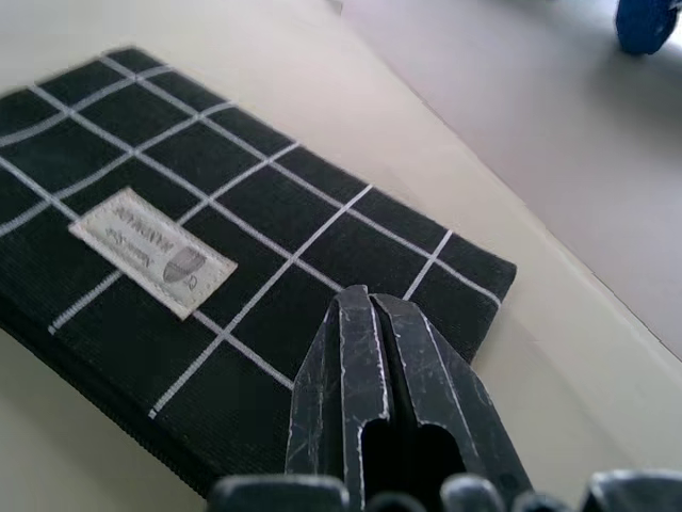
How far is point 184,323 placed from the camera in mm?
127

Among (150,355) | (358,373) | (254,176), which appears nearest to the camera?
(358,373)

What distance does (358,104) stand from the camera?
0.694 feet

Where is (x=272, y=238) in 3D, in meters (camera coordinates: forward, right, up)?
(0.150, -0.023, 0.006)

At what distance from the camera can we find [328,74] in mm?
225

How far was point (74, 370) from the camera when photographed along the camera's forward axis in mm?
116

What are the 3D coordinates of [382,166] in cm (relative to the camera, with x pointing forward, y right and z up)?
(18.3, 2.0, 3.9)

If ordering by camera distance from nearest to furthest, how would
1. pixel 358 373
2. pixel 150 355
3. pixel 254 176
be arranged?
pixel 358 373 < pixel 150 355 < pixel 254 176

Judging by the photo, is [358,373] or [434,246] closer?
[358,373]

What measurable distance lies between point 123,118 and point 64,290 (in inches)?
3.24

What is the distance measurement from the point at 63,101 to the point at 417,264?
0.16m

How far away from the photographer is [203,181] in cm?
16.0

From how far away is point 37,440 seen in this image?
0.359 ft

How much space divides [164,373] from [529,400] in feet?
0.36

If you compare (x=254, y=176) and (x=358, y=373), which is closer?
(x=358, y=373)

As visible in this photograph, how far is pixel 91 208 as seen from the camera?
14.6 cm

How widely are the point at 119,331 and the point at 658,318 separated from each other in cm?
18.8

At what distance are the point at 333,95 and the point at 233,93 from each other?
49 mm

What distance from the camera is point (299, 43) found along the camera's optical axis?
9.52 inches

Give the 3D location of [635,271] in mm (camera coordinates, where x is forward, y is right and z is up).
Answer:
(170, 122, -6)

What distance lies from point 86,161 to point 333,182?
9.4cm

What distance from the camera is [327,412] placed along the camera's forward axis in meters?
0.06

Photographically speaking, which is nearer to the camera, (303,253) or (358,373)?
(358,373)
